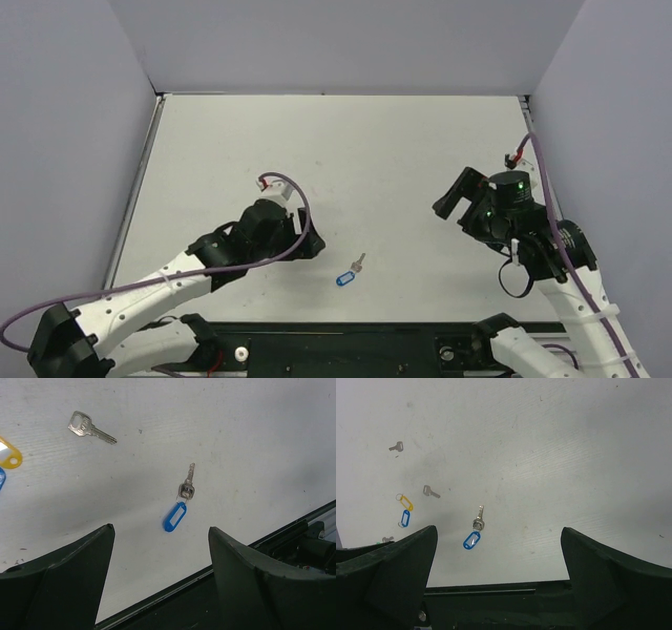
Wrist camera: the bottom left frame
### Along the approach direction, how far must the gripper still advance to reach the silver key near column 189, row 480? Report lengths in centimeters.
13.6 centimeters

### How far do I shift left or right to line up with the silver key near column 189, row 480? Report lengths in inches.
right: 1.4 inches

